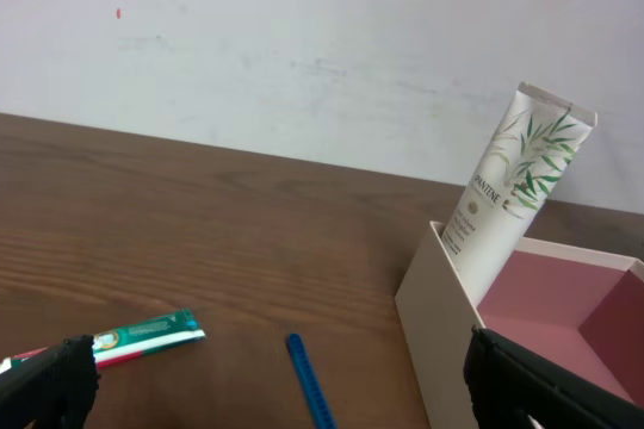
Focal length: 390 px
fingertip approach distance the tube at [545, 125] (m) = 0.16
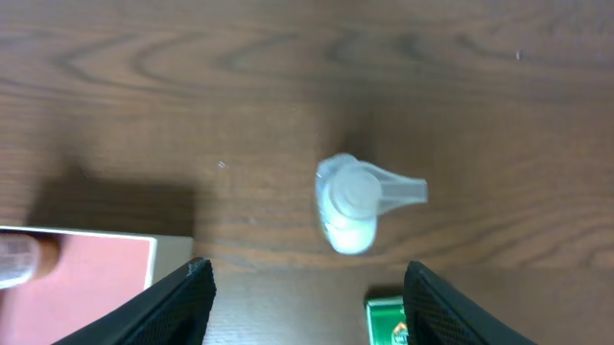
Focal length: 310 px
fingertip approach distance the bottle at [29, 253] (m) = 0.16
